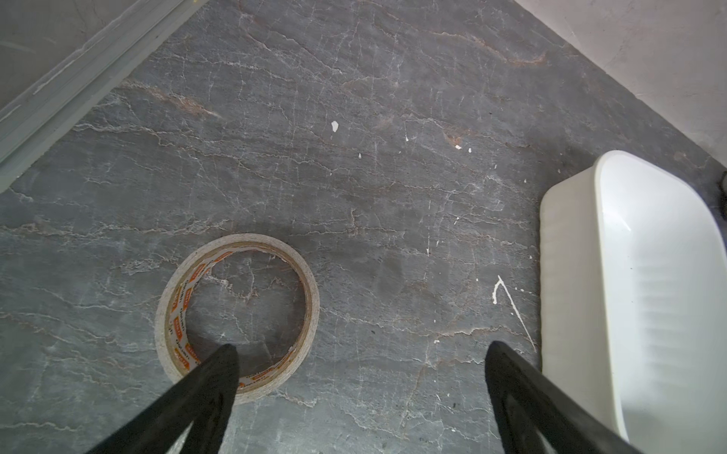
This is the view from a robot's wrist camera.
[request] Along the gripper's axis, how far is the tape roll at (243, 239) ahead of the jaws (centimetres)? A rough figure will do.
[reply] 8 cm
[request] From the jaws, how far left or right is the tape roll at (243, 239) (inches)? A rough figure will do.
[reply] 3 in to the left
